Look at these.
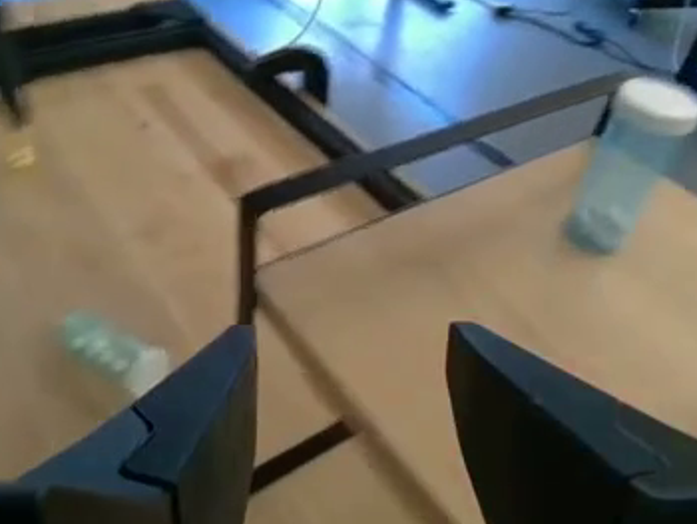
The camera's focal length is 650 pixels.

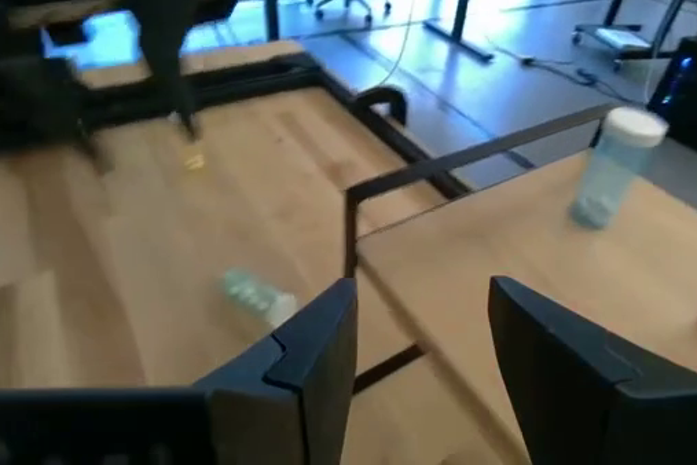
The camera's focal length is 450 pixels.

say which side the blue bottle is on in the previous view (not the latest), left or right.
right
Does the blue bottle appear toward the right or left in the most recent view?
right
